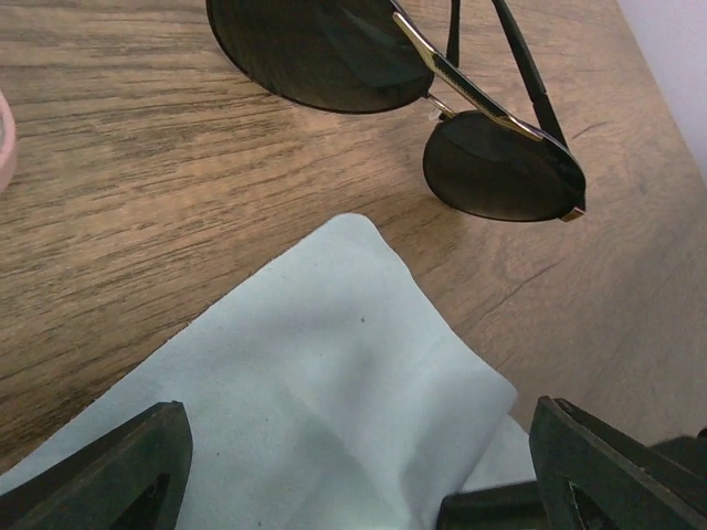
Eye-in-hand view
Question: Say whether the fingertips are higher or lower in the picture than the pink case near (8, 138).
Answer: Lower.

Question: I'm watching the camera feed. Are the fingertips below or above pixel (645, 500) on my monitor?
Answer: Above.

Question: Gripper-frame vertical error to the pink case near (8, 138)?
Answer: 6 cm up.

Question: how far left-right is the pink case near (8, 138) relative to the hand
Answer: 7 cm left.

